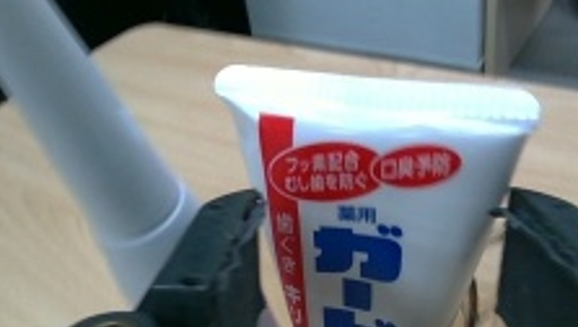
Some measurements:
Pick the nearer of the white toothpaste tube at x=374, y=276 and the point at x=187, y=162.
The white toothpaste tube at x=374, y=276.
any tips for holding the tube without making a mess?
grip it gently by the sides so the contents don't get squeezed out.
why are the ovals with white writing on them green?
they're not green, the ovals with white writing are red.
Please tell me the depth of the spot at x=45, y=68 as seen from the camera.
12.0 cm.
The spot at x=45, y=68 to the point at x=224, y=19, how far?
154.6 cm.
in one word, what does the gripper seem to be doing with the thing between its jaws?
grasping
